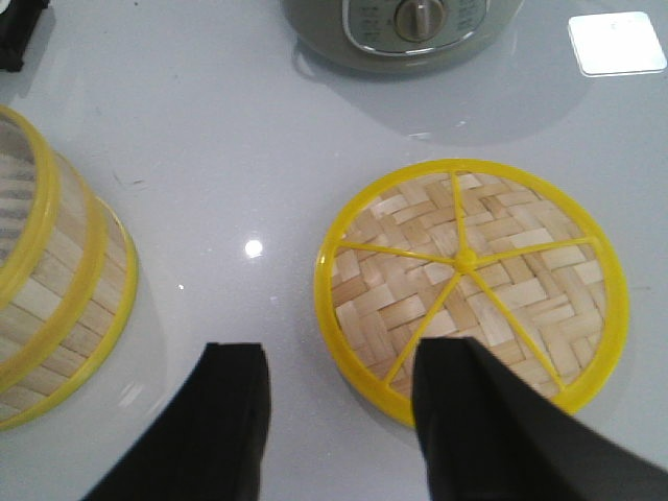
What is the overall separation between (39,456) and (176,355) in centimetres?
11.5

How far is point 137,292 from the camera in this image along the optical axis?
0.425 meters

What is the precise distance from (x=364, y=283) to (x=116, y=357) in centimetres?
20.1

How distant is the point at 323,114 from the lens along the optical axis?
1.636 ft

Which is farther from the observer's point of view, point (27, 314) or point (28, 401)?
point (28, 401)

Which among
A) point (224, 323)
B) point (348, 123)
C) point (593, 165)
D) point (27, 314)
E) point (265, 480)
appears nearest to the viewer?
point (27, 314)

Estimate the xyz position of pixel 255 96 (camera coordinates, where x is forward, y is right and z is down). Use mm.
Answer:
(520, -76, -143)

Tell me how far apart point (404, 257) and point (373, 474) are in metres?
0.148

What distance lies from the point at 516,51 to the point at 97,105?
428 millimetres

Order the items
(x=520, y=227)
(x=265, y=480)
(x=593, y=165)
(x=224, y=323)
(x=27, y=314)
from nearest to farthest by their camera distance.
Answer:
(x=27, y=314), (x=265, y=480), (x=520, y=227), (x=224, y=323), (x=593, y=165)

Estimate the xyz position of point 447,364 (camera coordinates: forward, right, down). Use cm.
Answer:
(9.9, 2.2, 2.4)

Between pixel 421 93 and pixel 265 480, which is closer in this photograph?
pixel 265 480

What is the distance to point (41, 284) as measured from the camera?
1.039 ft

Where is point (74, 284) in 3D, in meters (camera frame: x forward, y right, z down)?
(0.345, -0.171, 0.031)

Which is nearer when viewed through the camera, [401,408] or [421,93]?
[401,408]

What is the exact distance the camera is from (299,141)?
48.6 centimetres

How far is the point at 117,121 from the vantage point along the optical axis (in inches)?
20.58

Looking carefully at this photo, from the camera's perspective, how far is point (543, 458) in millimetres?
68

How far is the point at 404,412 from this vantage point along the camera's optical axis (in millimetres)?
338

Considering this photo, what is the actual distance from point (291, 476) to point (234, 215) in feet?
0.711

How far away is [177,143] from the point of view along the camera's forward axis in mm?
500

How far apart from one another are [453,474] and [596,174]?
0.421 m

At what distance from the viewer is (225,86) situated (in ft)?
1.744
